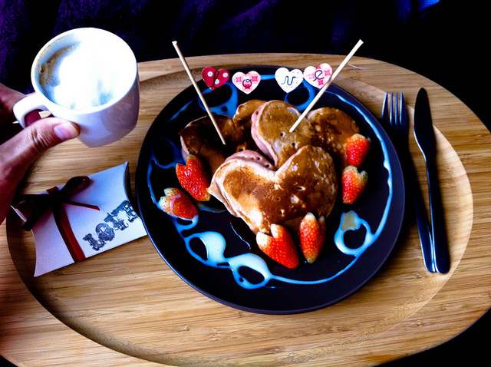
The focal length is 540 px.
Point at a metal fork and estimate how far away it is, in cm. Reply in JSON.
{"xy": [411, 183], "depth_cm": 54.0}
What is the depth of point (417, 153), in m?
0.56
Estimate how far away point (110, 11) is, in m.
0.66
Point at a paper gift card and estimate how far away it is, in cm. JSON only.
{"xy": [80, 219], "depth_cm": 52.1}
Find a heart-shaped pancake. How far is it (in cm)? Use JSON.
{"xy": [277, 188], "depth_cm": 50.3}
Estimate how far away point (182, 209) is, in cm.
51.3
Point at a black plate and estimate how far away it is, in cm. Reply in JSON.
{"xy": [235, 232], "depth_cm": 51.5}
